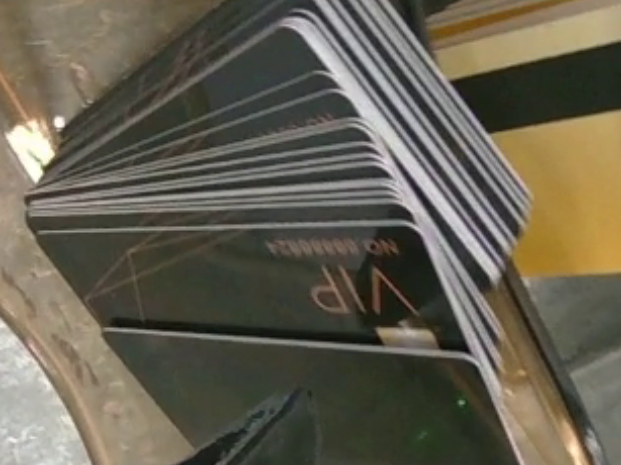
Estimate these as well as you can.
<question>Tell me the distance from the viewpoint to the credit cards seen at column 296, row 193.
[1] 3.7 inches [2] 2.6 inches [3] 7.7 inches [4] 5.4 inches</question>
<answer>[4] 5.4 inches</answer>
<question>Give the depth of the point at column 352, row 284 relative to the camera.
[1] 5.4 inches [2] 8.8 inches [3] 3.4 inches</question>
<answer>[1] 5.4 inches</answer>
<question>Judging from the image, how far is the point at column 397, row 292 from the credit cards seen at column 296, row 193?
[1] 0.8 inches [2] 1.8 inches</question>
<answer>[1] 0.8 inches</answer>
